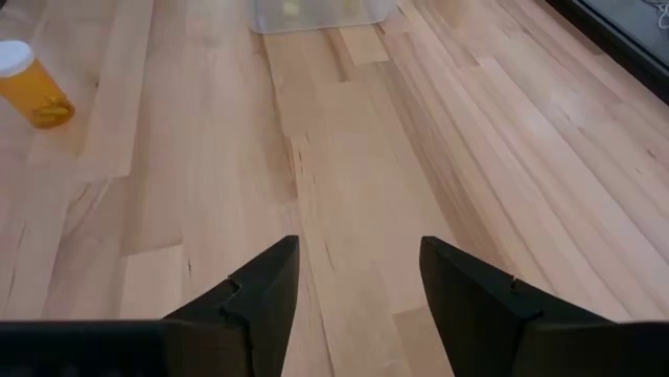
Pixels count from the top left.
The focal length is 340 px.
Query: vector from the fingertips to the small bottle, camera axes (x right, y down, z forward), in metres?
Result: -0.283, -0.108, 0.194
